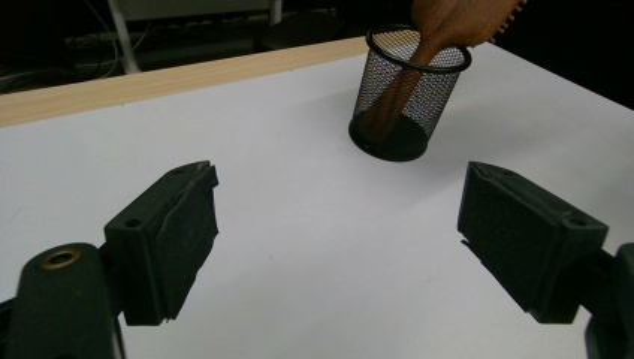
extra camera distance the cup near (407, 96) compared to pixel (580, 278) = 0.195 metres
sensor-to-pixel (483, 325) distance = 0.209 metres
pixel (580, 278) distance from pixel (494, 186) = 0.028 metres
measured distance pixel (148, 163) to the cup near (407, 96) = 0.224 metres
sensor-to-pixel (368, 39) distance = 0.273 metres
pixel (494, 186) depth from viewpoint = 0.088 metres
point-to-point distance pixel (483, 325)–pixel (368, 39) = 0.231 metres
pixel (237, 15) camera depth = 2.059 metres
